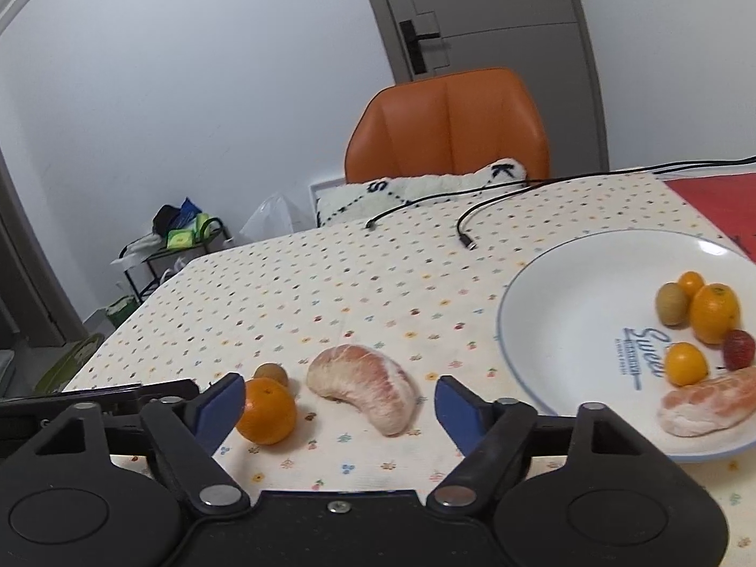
the peeled segment located at 355,374 width across (m): 0.037
range to the peeled segment located at 355,374 (m): 0.250
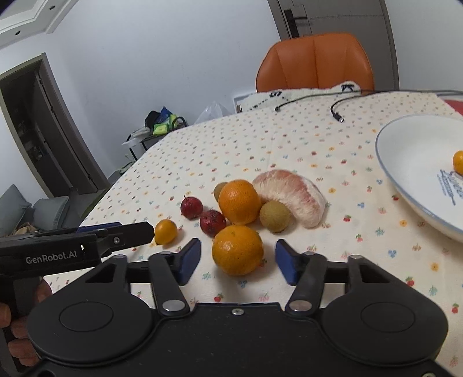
the orange located at 237,246 width across (m): 0.037
range to the orange located at 237,246 (m): 0.148
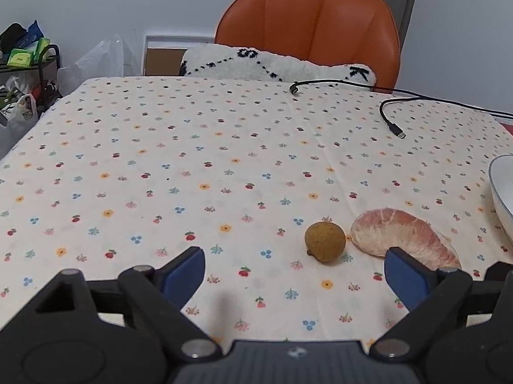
the small round brown fruit located at 325,240 width across (m): 0.028
range to the small round brown fruit located at 325,240 (m): 0.211
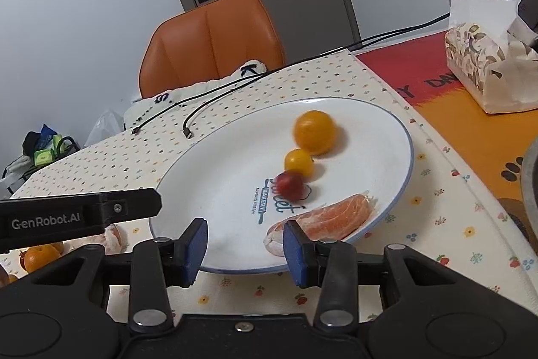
the red fruit located at 290,187 width across (m): 0.023
range to the small orange fruit located at 37,256 (m): 0.252
